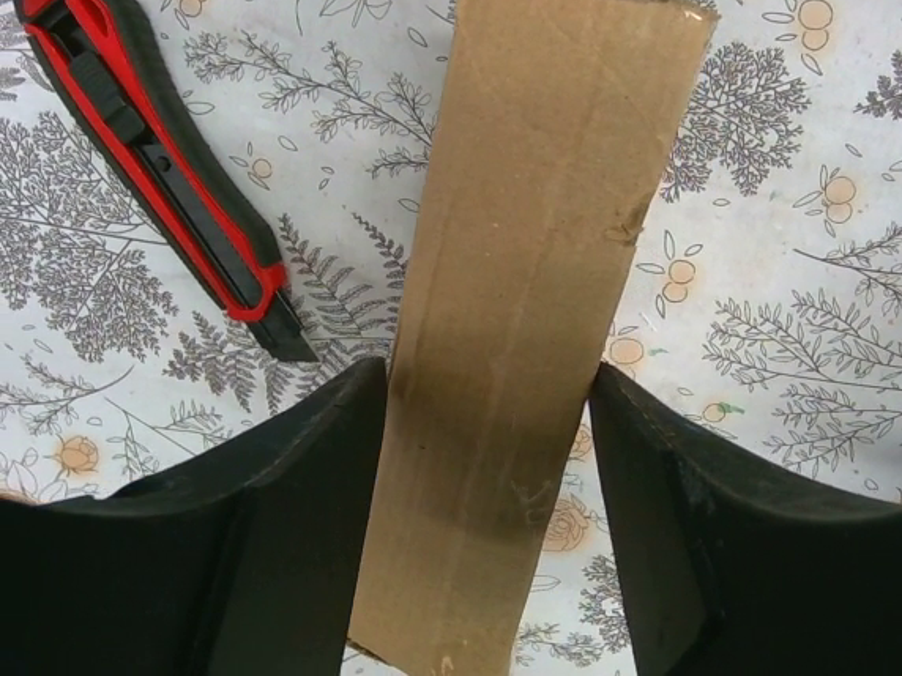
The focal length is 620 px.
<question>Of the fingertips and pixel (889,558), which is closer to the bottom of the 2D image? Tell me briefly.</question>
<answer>Pixel (889,558) is closer to the bottom edge than the fingertips.</answer>
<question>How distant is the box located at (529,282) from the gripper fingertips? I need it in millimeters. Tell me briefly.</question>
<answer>Right now, the box located at (529,282) is 28 mm from the gripper tips.</answer>
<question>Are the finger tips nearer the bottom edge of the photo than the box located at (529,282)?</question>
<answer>Yes.</answer>
